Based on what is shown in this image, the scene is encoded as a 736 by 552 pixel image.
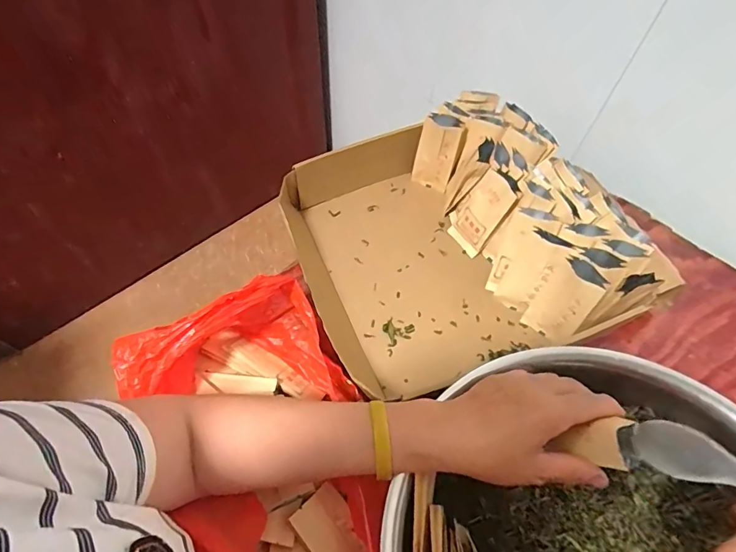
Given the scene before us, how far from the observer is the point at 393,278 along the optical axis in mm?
554

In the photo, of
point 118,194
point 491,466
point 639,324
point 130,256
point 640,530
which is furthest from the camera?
point 130,256

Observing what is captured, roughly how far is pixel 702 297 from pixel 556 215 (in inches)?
8.41

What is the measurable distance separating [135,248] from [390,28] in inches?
33.69

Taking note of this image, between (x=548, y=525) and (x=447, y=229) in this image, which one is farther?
(x=447, y=229)

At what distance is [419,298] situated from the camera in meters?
0.539

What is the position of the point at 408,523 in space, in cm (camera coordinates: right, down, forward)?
(3.1, 19.6, 34.7)

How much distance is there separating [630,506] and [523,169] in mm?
346

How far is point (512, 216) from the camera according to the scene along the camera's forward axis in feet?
1.654

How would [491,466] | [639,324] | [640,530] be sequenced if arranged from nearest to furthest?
[491,466] → [640,530] → [639,324]

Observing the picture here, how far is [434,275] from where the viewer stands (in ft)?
1.827

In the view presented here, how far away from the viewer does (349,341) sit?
1.665 feet

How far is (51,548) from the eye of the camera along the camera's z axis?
185mm

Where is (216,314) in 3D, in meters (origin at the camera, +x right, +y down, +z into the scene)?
(-0.139, 0.035, 0.383)

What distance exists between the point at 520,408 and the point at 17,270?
1.133m

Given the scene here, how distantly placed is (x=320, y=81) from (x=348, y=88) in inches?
6.30

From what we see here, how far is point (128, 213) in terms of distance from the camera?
3.364 feet

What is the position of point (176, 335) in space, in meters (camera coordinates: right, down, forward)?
(-0.172, 0.053, 0.372)

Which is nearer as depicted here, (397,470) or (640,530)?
(397,470)

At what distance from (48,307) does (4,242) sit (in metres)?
0.215

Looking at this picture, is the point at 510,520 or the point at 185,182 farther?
the point at 185,182

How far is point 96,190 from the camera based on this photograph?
94.1cm

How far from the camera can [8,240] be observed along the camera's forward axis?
0.895m
